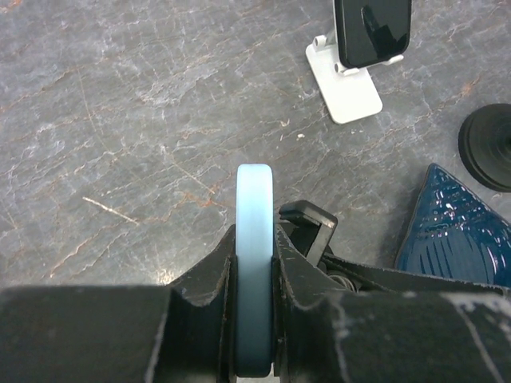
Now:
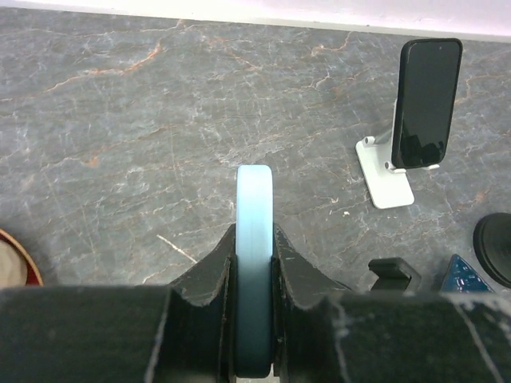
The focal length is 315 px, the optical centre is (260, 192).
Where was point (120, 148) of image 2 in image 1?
[23, 105]
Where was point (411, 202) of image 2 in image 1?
[379, 109]
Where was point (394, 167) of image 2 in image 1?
[344, 69]
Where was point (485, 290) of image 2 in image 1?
[471, 200]
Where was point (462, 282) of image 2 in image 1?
[442, 194]
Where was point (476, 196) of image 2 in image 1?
[462, 89]
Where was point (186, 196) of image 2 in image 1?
[109, 148]
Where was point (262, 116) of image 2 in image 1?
[186, 36]
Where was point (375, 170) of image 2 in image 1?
[332, 77]
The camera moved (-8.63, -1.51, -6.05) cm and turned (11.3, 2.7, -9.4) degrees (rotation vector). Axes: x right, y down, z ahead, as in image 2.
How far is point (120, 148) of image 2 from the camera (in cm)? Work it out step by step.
Match in image 1: (23, 105)
Lens distortion: small
With the camera's turn undone = (23, 105) rotated by (-11.3, -2.7, 9.4) degrees = (23, 129)
Disparity in x = 23 - 120 = -97 px
Pixels from centre = 23 - 260 = -237 px
Depth = (focal length · move right - pixels from centre · move ahead) / disparity = (315 · (-8.63) - (-237) · (-6.05)) / (-97) = (-2718.45 - 1433.85) / (-97) = -4152.3 / (-97) = 42.8 cm
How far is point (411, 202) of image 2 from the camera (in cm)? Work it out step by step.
Match in image 1: (379, 109)
Lens distortion: small
With the camera's turn undone = (379, 109) rotated by (-11.3, -2.7, 9.4) degrees = (366, 192)
Disparity in x = 366 - 411 = -45 px
Pixels from centre = 366 - 260 = 106 px
Depth = (focal length · move right - pixels from centre · move ahead) / disparity = (315 · (-8.63) - 106 · (-6.05)) / (-45) = (-2718.45 - (-641.3)) / (-45) = -2077.15 / (-45) = 46.2 cm
